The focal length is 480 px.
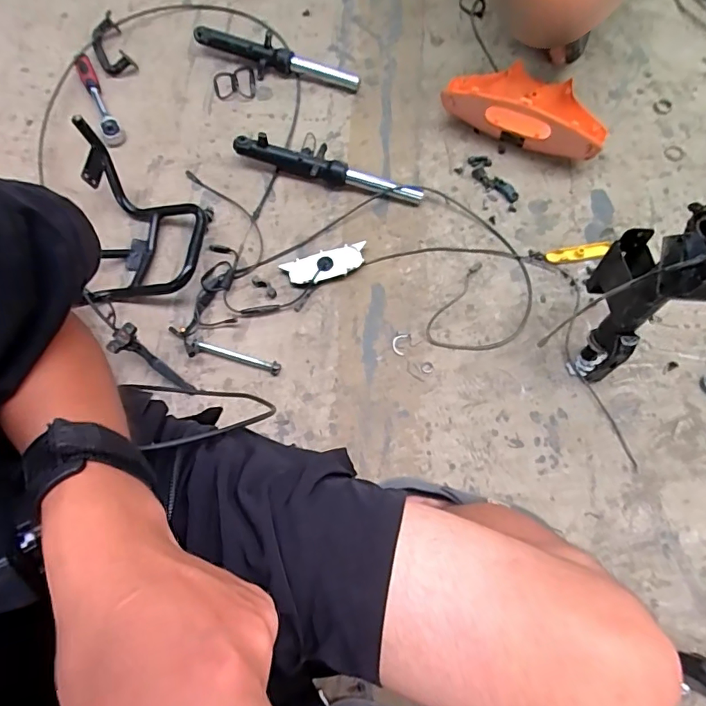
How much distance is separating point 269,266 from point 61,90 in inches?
21.21

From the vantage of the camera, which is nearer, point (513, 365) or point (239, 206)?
point (513, 365)

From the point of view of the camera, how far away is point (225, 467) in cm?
34.7

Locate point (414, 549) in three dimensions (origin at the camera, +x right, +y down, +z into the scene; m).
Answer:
(0.037, 0.118, 0.287)

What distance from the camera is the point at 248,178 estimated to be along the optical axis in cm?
88.7

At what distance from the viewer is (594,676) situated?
24.0cm

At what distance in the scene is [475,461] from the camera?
2.369 feet

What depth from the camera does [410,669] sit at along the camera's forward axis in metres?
0.269

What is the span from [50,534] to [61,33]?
1.130 m

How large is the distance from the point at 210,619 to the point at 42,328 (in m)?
0.189

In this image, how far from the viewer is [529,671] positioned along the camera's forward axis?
9.62 inches

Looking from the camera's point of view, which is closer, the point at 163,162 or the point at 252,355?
the point at 252,355

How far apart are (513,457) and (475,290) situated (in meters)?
0.282

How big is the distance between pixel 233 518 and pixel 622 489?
61.9 cm

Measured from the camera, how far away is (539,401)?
75.3 cm

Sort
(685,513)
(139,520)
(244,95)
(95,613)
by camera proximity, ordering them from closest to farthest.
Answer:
(95,613), (139,520), (685,513), (244,95)

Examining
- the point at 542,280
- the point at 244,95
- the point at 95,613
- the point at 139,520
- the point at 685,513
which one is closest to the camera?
the point at 95,613

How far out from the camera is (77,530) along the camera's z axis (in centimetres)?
21.2

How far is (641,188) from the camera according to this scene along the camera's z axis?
2.850 feet

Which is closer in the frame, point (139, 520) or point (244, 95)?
point (139, 520)

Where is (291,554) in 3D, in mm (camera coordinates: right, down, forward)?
(-38, 123, 291)

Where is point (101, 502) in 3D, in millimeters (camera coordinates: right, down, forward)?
(-118, 70, 224)

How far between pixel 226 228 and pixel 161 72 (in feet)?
1.208
